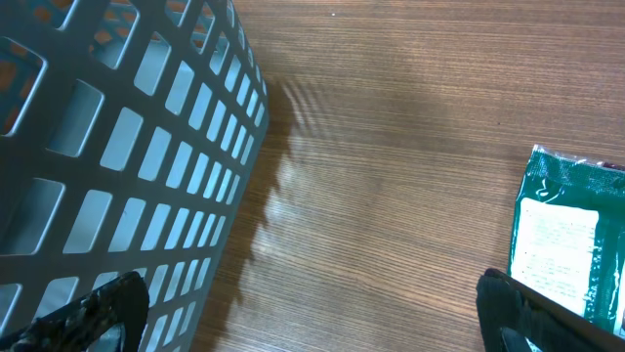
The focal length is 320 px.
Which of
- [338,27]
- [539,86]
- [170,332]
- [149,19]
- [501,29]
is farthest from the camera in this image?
[338,27]

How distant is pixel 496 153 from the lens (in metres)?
0.28

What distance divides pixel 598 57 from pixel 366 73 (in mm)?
207

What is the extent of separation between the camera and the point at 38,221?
334 millimetres

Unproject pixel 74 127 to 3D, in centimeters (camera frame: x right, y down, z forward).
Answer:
(-26.8, -5.5, 35.1)

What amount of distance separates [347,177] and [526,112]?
0.569ft

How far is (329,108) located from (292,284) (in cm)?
17.8

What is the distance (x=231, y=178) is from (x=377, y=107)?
0.16m

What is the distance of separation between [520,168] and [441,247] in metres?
0.10

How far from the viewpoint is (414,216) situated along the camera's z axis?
0.938 feet

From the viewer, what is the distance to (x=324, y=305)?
285mm

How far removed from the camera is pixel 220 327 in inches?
11.82

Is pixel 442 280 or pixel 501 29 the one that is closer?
pixel 442 280

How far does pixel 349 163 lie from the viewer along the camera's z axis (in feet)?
1.02

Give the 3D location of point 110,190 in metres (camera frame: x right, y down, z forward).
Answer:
(-0.100, 0.007, 0.155)

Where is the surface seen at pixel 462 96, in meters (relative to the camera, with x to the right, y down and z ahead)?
(0.142, -0.077, 0.303)

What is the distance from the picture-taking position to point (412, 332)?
26.4 cm

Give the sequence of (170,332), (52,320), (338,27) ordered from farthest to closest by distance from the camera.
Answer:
(338,27), (170,332), (52,320)

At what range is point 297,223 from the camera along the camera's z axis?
308 millimetres

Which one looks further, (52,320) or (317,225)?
(317,225)

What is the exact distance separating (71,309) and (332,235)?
24.3 cm

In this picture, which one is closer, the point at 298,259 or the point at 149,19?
the point at 149,19

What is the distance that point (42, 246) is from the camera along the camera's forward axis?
12.9 centimetres
